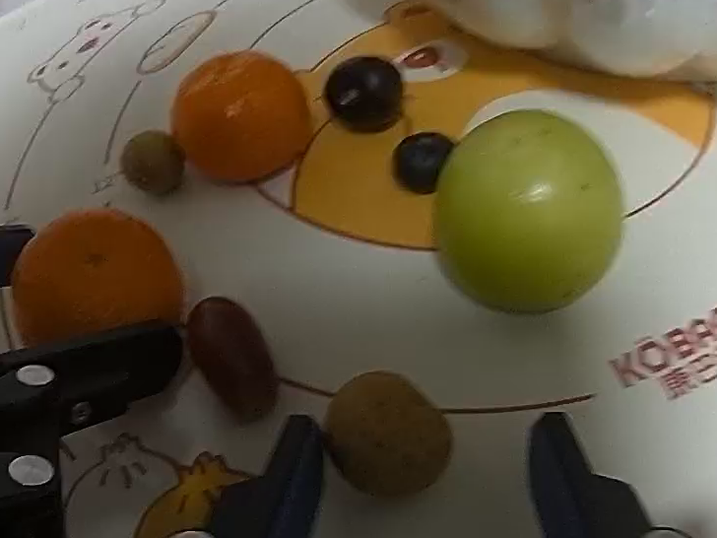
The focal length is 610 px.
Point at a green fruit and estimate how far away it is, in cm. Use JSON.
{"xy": [527, 217], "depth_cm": 13.2}
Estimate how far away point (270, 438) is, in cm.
14.1
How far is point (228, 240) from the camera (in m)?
0.182
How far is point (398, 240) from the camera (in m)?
0.176
